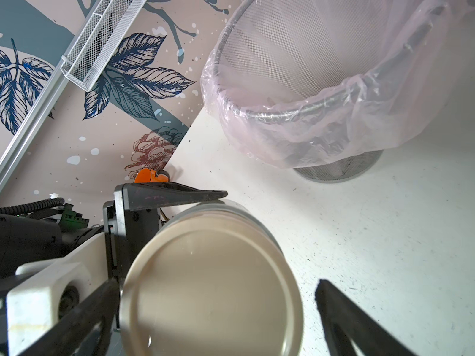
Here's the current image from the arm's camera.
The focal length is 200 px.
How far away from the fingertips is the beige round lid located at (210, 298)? approx. 0.6 centimetres
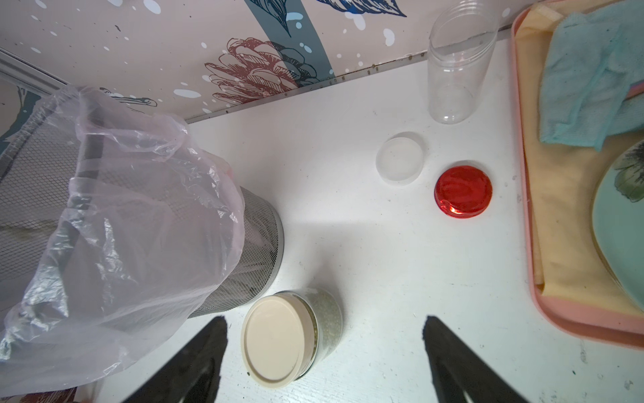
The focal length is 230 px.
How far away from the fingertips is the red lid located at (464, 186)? approx. 27.1 centimetres
